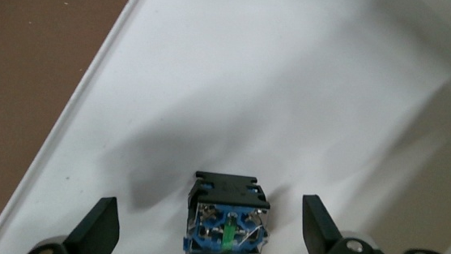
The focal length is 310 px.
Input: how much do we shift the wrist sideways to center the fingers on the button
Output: Right by 0.002 meters.
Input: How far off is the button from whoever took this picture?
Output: 0.139 meters.
